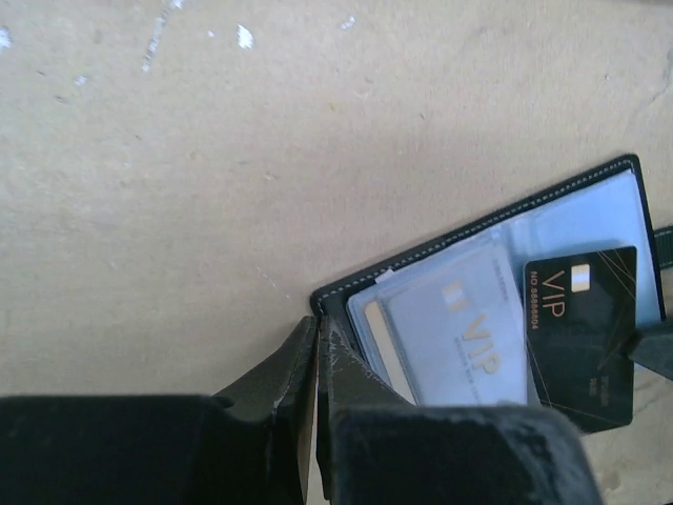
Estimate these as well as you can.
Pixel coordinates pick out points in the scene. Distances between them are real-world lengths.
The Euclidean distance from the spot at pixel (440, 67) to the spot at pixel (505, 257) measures 8 cm.
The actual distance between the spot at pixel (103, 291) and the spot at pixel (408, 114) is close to 13 cm.
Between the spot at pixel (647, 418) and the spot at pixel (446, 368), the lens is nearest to the spot at pixel (446, 368).
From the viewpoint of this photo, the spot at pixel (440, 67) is 16 cm away.
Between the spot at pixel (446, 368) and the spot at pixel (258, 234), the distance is 9 cm.
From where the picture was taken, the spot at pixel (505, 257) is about 17 cm away.
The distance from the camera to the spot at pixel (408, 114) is 16 cm.
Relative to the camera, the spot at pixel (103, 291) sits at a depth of 14 cm.
